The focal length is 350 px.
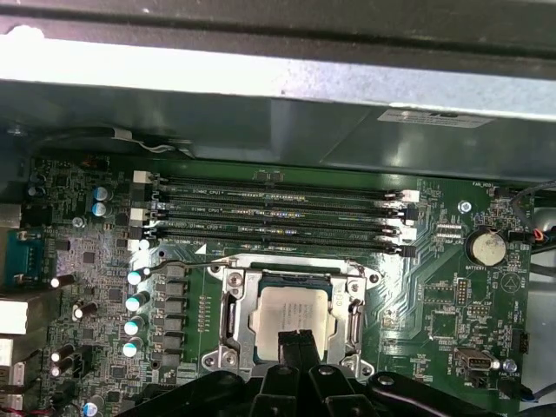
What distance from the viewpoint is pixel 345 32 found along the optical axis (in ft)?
0.177

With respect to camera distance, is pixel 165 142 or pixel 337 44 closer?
pixel 337 44

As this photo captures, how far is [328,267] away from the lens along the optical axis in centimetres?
20.2

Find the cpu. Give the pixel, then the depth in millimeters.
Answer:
(294, 315), 196 millimeters

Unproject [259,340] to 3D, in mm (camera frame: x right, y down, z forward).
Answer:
(-10, 74, 197)

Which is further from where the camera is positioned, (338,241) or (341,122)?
(338,241)

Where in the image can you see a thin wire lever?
(198,261)

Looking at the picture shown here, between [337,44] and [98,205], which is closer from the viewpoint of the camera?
[337,44]

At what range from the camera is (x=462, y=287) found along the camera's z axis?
0.680 ft

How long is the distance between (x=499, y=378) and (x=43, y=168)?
30.2cm

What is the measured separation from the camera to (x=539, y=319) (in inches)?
8.77

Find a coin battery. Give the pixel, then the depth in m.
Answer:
[486,248], 0.201 m

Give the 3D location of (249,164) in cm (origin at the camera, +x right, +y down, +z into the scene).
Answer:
(-1.5, -2.8, 20.3)

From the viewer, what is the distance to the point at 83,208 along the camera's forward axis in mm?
202

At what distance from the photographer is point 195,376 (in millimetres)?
203

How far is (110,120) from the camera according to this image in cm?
13.9

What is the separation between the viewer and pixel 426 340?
207 mm

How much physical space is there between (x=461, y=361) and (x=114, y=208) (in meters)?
0.226

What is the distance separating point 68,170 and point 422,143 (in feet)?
0.631

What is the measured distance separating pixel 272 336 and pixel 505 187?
0.166 metres
